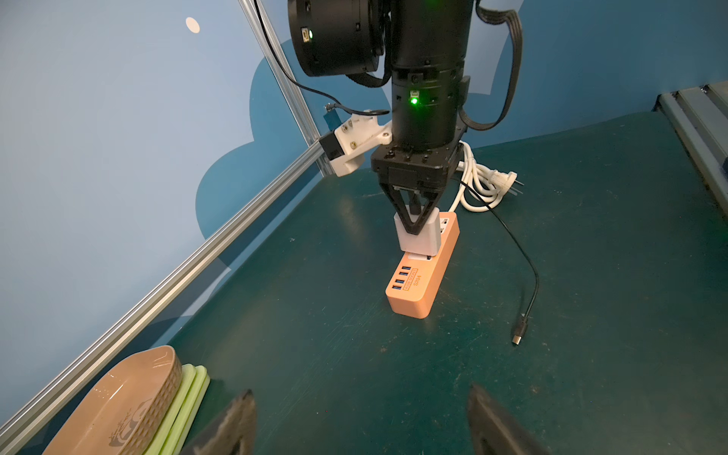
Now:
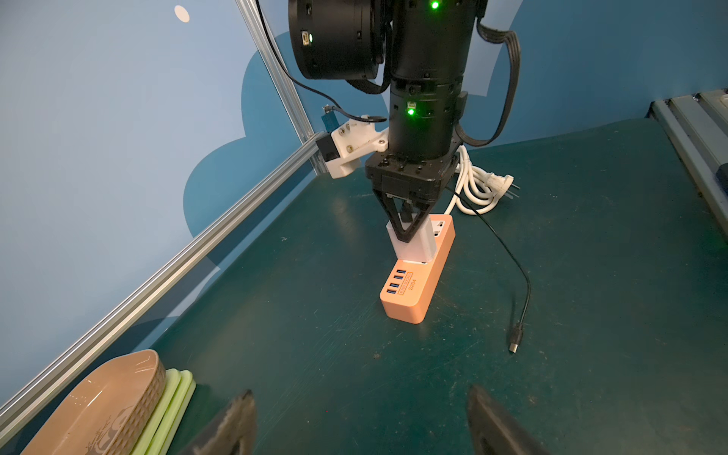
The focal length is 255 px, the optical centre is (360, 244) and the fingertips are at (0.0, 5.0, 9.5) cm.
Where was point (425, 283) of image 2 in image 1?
[430, 278]
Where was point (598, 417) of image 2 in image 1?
[600, 406]
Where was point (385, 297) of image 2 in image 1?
[390, 293]
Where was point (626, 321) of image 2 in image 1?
[630, 313]
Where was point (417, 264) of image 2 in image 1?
[422, 261]
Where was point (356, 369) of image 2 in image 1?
[363, 363]
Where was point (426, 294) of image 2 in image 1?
[431, 289]
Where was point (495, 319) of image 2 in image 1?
[499, 312]
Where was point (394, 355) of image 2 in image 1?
[400, 349]
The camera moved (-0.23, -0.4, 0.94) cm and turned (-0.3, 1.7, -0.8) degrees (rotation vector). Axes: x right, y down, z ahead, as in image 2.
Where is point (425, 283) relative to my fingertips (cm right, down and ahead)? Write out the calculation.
Same point in image 1: (430, 278)
Lens distortion: small
Corrected for the turn = (430, 278) rotated by (0.3, -1.7, 0.8) degrees = (421, 277)
Disparity in y = 277 − 283 = -6 px, too small to triangulate
Depth by eye ≈ 28.7 cm
Right of the camera ≈ 7.3 cm
Down from the camera ≈ 4.1 cm
Offset = (right, down, depth) − fingertips = (7.3, 4.1, 28.7) − (0.0, 5.0, 9.5) = (7.3, -0.9, 19.2) cm
If I closed now, would that point be between the fingertips? no
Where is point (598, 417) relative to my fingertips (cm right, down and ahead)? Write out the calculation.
Same point in image 1: (600, 406)
Lens distortion: small
Corrected for the turn = (600, 406) rotated by (0.3, -1.7, 0.8) degrees = (583, 403)
Disparity in x = 583 − 598 = -15 px
Pixels from centre = 583 − 360 = 223 px
Depth = (focal length × move right − pixels from centre × move ahead) ÷ disparity = (255 × (-0.23) − 223 × 0.94) ÷ (-15) = (-58.65 − 209.62) ÷ (-15) = -268.27 ÷ (-15) = 17.9 cm
Right of the camera ≈ 16.9 cm
Down from the camera ≈ 11.4 cm
Offset = (right, down, depth) − fingertips = (16.9, 11.4, 17.9) − (0.0, 5.0, 9.5) = (16.9, 6.4, 8.4) cm
If I closed now, would that point be between the fingertips? no
